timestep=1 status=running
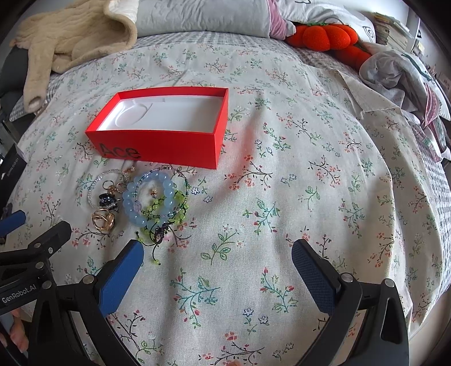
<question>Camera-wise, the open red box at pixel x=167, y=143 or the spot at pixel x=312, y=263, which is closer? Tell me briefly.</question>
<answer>The spot at pixel x=312, y=263 is nearer.</answer>
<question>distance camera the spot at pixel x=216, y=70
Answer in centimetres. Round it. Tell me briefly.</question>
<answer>Around 38 cm.</answer>
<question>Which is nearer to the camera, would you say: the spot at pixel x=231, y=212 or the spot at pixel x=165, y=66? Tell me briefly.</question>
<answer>It's the spot at pixel x=231, y=212.</answer>
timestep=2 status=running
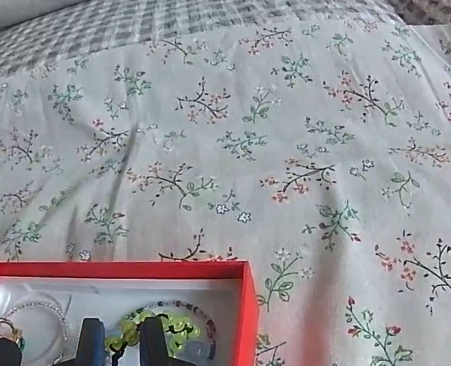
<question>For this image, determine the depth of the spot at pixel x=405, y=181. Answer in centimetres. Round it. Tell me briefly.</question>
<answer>Close to 29 cm.</answer>
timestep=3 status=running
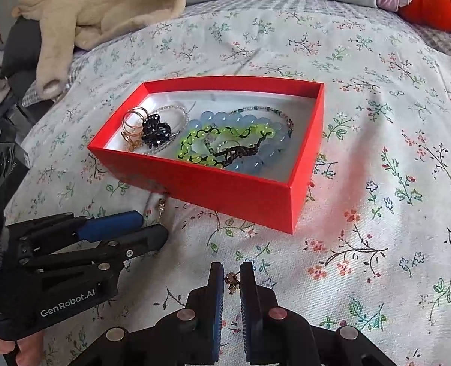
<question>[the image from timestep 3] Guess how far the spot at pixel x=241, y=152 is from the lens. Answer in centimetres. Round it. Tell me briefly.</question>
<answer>It's about 13 cm away.</answer>
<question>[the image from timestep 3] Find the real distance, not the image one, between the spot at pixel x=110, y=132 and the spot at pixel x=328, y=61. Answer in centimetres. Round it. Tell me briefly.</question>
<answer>Just about 31 cm.</answer>
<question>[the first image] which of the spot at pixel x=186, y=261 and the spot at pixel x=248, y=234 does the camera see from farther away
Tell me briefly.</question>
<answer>The more distant is the spot at pixel x=248, y=234.</answer>
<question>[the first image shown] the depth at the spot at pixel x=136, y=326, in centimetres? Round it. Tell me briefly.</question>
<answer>It's about 11 cm away.</answer>
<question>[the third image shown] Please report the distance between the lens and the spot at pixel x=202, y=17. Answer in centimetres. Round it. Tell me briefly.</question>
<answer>It's about 40 cm away.</answer>
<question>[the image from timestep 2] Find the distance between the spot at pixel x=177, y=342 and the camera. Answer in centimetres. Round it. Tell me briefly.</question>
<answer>Estimated at 18 cm.</answer>
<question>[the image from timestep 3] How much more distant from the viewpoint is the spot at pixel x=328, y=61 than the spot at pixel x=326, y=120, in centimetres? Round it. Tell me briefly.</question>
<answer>Approximately 9 cm.</answer>
